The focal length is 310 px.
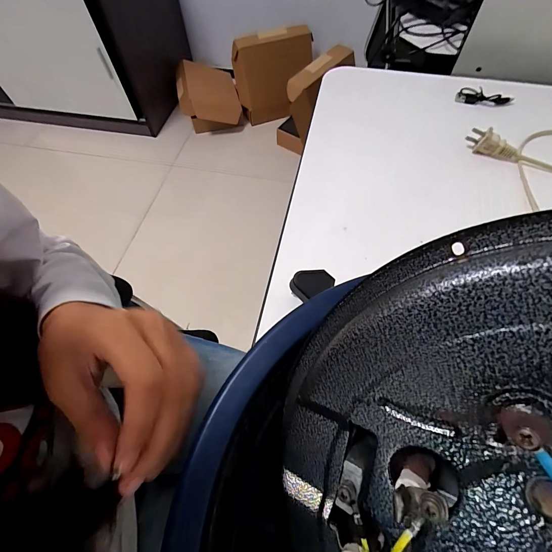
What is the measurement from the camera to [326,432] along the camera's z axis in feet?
0.49

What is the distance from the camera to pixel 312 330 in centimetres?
17.5

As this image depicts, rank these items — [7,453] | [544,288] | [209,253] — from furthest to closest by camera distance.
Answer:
[209,253], [7,453], [544,288]

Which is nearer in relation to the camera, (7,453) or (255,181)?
(7,453)

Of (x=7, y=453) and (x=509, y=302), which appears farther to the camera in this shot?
(x=7, y=453)

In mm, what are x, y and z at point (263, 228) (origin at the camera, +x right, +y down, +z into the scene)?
(-62, -240, 1547)

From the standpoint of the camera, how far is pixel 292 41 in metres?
1.29

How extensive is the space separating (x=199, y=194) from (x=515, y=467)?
4.953ft

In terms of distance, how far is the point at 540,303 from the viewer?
10.1 centimetres

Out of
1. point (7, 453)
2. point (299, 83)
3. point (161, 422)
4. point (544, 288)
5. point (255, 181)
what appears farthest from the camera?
point (255, 181)

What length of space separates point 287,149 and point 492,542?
149.7 centimetres

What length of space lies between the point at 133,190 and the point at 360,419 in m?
1.68

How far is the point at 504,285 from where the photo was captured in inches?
4.19

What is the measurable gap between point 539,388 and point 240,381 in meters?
0.13

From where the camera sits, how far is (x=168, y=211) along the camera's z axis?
1576 mm

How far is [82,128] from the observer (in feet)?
4.81

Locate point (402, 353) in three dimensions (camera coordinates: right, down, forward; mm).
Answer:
(51, 31, 124)

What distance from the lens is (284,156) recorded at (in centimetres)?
146.6

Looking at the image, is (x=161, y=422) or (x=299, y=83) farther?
(x=299, y=83)

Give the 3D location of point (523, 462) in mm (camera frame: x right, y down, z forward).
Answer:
(82, 62, 102)

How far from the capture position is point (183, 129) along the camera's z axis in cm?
148.6

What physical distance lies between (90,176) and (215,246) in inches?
27.20

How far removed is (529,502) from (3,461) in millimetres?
310
